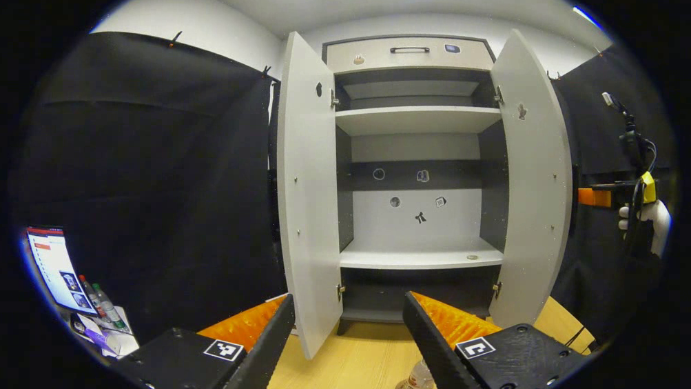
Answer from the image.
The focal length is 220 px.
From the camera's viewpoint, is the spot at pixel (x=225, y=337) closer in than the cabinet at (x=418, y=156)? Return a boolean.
True
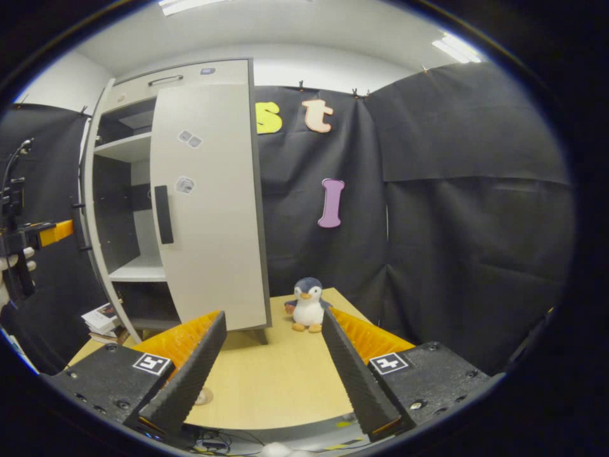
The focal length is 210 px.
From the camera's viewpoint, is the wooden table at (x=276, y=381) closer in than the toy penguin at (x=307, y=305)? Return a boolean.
True
